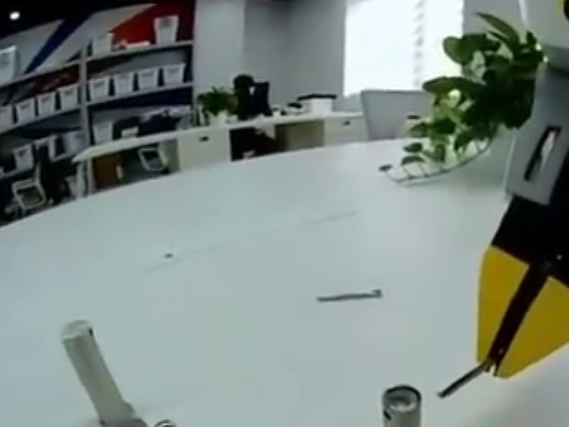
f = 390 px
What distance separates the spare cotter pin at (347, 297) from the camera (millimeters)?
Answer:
305 mm.
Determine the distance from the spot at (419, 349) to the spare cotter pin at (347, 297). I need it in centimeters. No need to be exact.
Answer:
9 cm.
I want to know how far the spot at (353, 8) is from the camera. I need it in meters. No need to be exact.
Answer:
4.07 m.
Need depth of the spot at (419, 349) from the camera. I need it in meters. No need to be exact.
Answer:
0.23 m.
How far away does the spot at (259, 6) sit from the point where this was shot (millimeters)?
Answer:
5278 mm.
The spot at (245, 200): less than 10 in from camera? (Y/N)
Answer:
N.
